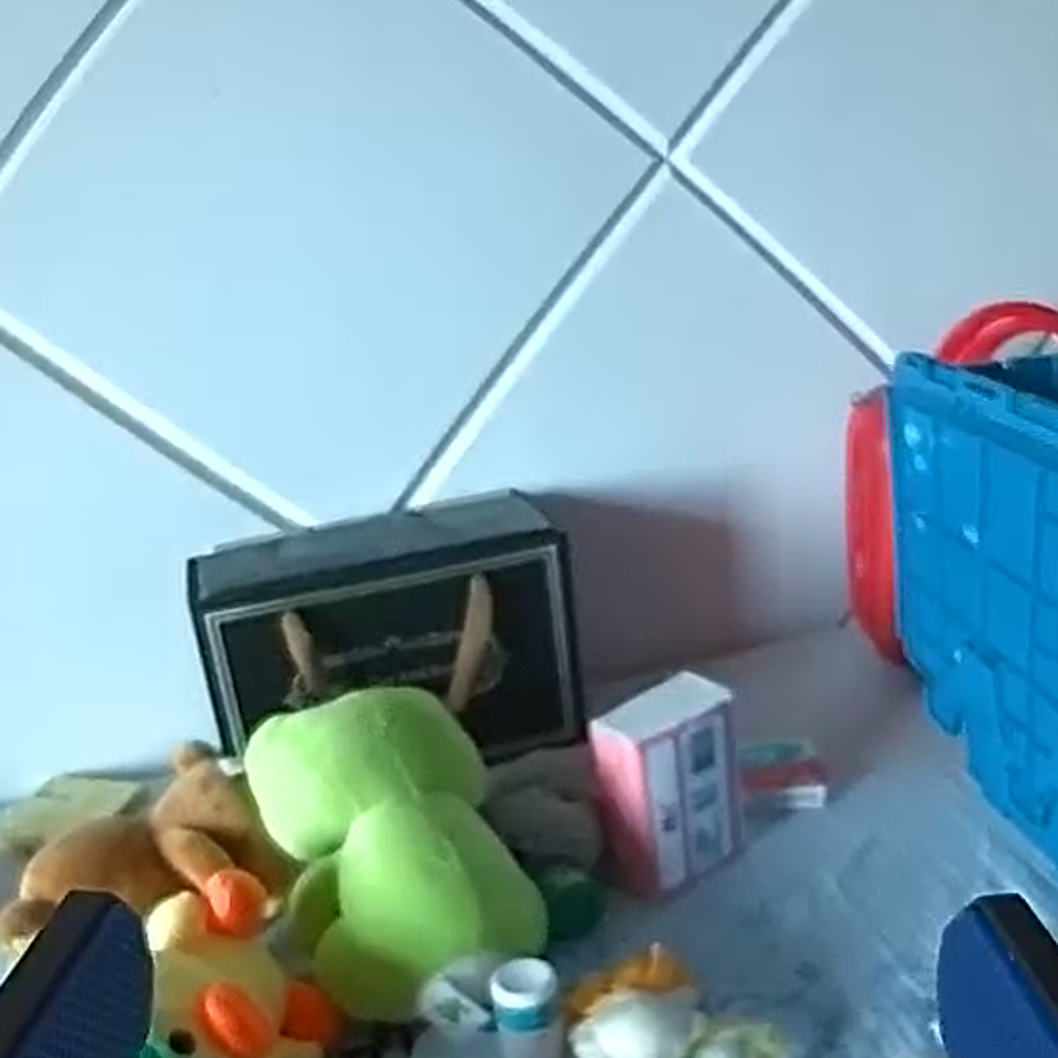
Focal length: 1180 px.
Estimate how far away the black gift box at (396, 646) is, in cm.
88.0
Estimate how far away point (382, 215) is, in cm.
88.9
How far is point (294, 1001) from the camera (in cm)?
61.8
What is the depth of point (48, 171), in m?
0.802
